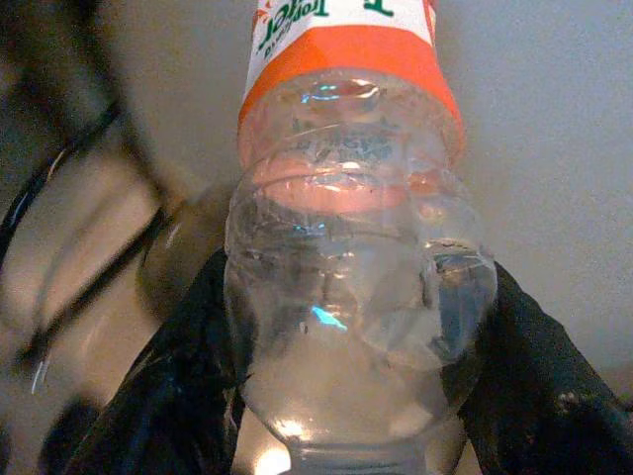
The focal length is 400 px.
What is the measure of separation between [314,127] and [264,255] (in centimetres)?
3.3

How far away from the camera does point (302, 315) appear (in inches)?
2.75

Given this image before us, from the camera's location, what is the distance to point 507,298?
7.3 centimetres

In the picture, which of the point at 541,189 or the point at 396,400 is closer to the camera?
the point at 396,400

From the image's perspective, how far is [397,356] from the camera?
68mm

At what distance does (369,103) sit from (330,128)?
11mm

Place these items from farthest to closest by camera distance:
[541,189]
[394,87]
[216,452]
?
[541,189], [394,87], [216,452]

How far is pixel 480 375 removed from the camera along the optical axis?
74mm

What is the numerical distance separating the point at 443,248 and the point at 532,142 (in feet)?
0.919

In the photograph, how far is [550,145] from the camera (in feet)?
0.982

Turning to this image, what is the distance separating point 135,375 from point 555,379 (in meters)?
0.063

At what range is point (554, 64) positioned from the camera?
0.252 m

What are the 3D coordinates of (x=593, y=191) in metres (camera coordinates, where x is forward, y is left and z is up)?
(0.311, -0.216, 0.032)

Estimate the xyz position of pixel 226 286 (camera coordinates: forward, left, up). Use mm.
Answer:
(78, 18, -10)

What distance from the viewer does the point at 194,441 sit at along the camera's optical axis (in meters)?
0.064

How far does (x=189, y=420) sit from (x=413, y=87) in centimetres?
8.2

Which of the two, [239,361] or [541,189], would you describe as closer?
[239,361]

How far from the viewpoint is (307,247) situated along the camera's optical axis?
0.072m

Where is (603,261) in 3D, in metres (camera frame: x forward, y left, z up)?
(0.362, -0.260, -0.026)

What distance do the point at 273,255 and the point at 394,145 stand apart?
3.4cm

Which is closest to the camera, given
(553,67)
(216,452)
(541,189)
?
(216,452)

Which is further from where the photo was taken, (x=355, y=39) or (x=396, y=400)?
(x=355, y=39)

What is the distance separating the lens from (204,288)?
75 millimetres
